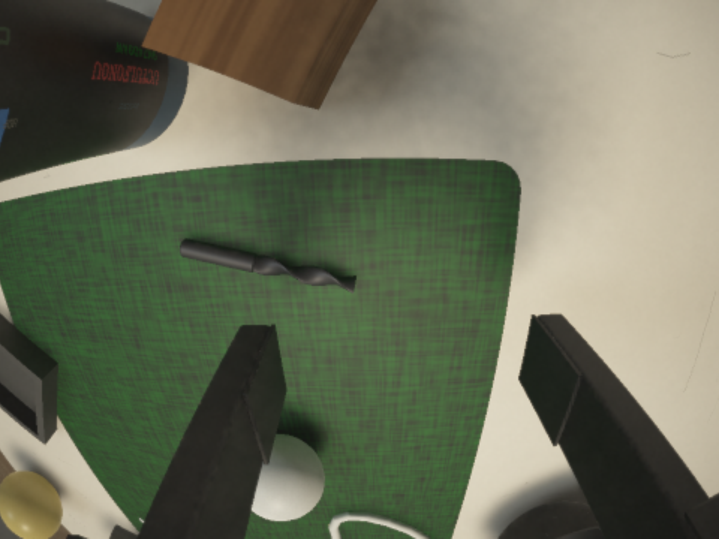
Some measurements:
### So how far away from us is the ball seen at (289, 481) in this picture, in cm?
Close to 14 cm.

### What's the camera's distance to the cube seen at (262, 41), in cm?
7 cm.

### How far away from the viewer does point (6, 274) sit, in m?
About 0.14 m.

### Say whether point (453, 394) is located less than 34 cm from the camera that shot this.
yes

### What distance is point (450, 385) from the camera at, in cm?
Estimated at 16 cm.

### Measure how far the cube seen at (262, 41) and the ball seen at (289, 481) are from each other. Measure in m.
approx 0.15 m

